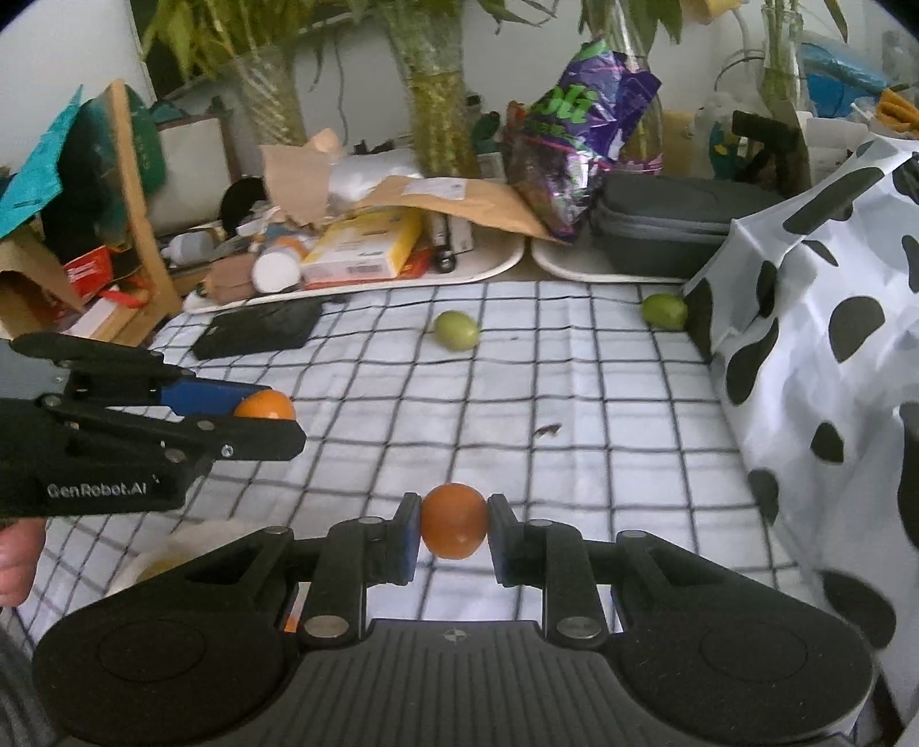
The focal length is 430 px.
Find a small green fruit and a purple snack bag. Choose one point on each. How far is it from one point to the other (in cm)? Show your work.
Small green fruit: at (454, 330), depth: about 32.2 cm
Purple snack bag: at (572, 133), depth: about 34.0 cm
Gap in the image plane: about 22.9 cm
Depth gap = 34.0 - 32.2 = 1.8 cm
Distance = sqrt(gap in the image plane^2 + depth gap^2) = sqrt(22.9^2 + 1.8^2) = 23.0 cm
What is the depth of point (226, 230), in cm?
84.2
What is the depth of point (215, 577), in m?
0.07
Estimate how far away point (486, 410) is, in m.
0.29
